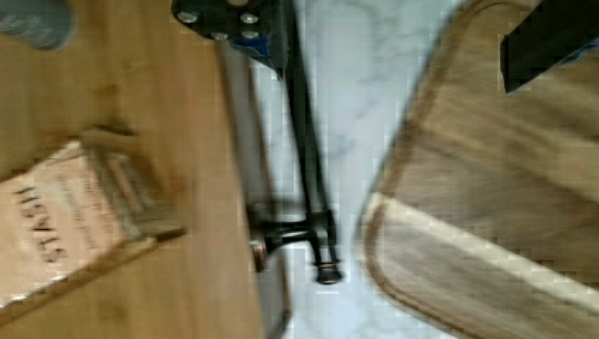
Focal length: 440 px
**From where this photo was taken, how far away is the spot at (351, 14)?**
41.3 cm

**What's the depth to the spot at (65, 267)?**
24.9 cm

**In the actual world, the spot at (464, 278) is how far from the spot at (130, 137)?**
29.7 cm

